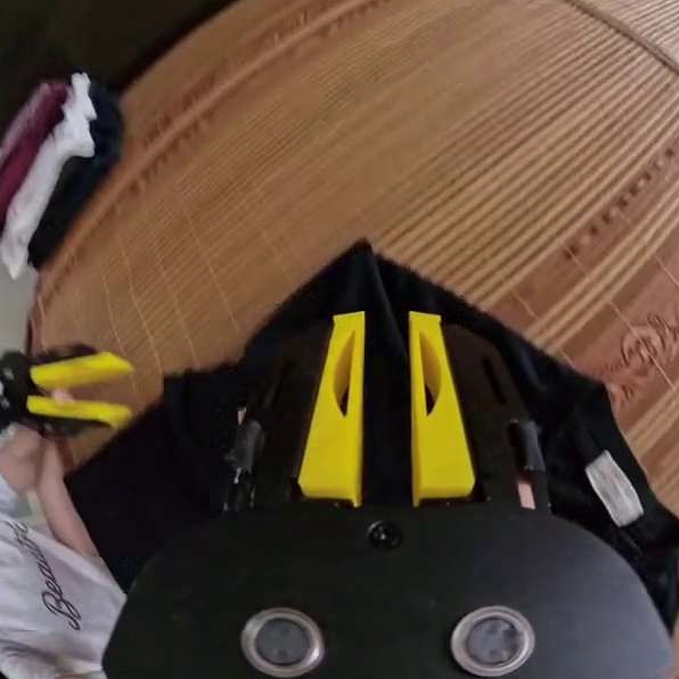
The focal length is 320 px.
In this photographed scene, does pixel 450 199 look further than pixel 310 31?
No

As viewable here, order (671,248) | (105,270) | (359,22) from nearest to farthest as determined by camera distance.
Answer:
(671,248), (359,22), (105,270)

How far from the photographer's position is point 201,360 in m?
0.460

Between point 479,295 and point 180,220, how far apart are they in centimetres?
50.3

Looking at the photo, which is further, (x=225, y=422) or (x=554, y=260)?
(x=225, y=422)

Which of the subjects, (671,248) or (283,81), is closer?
(671,248)

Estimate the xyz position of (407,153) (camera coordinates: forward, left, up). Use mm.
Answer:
(368, -86, 245)

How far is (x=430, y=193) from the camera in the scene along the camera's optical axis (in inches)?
13.91

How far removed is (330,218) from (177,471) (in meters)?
0.442

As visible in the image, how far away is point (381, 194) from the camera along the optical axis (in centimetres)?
37.8

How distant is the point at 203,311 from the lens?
0.466 metres

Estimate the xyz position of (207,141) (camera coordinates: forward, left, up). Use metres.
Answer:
(0.506, 0.264, 0.357)

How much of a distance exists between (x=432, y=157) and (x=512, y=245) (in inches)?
6.18

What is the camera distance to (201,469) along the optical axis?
43.5 cm

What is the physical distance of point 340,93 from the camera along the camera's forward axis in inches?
16.28

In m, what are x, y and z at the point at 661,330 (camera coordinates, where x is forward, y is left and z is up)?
(0.242, -0.355, -0.010)

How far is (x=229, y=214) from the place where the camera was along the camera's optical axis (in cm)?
46.4

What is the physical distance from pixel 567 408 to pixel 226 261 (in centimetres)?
47.8

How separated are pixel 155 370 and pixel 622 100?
84.2 centimetres

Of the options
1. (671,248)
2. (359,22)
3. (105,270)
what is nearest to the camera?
(671,248)

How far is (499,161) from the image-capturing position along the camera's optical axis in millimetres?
324

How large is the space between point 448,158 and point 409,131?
0.244 feet

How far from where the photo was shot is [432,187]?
0.355m
